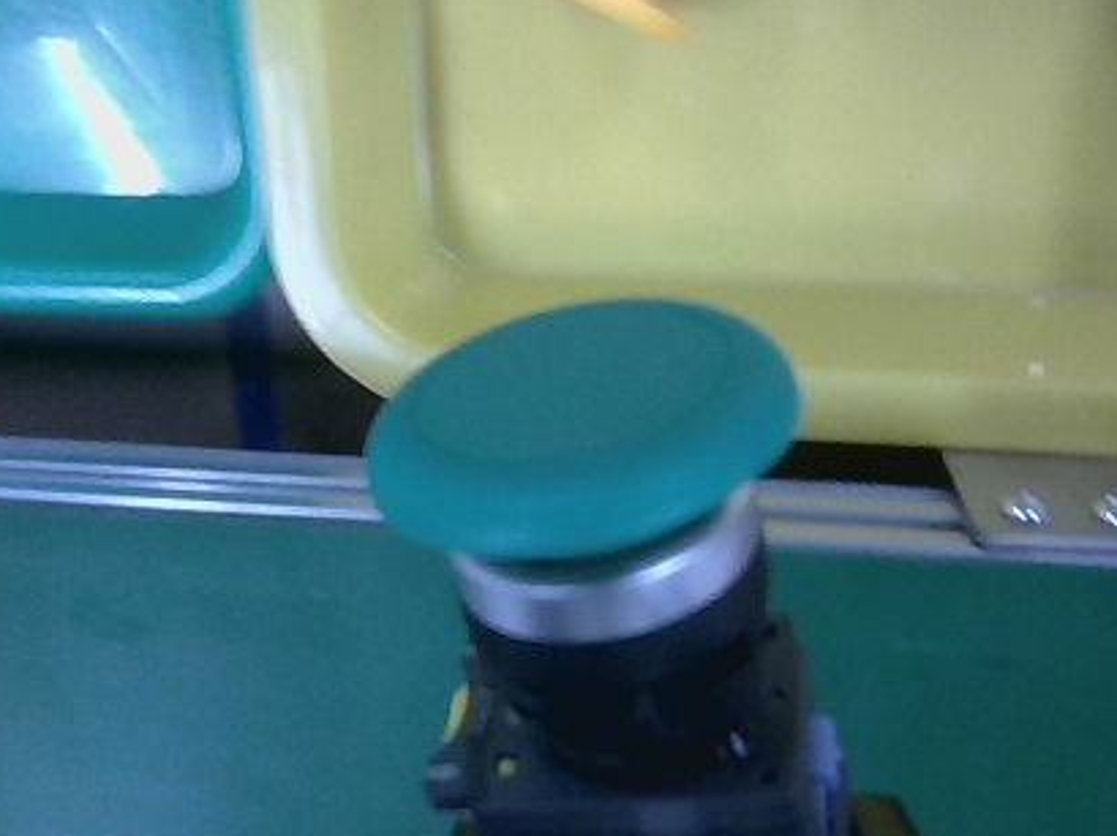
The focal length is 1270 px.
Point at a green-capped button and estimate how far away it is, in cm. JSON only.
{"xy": [584, 431], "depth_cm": 10.6}
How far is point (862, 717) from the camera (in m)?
0.224
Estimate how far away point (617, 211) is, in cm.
26.5
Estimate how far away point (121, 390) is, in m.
0.299
